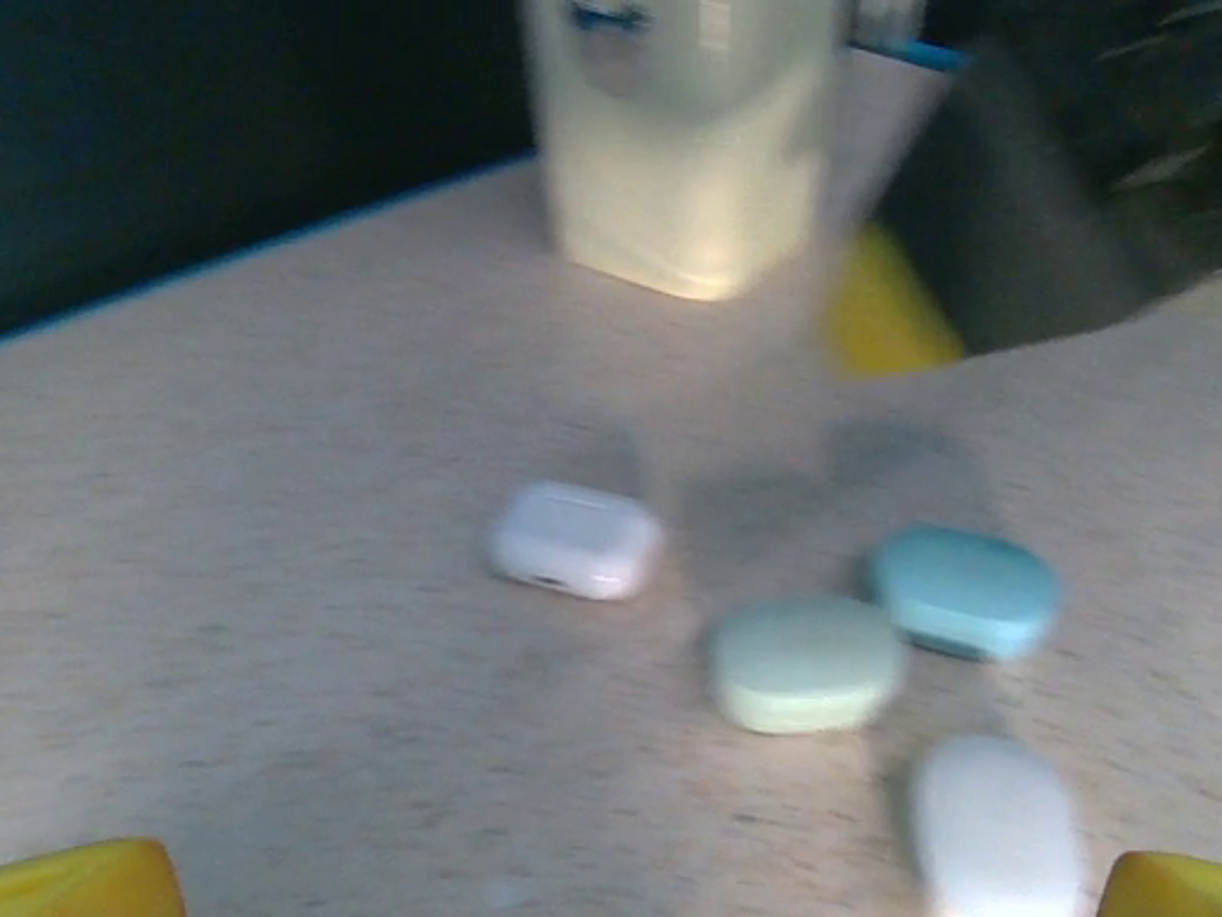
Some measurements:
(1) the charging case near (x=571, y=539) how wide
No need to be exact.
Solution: Looks like 6 cm.
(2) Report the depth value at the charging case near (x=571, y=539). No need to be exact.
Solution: I'd estimate 33 cm.
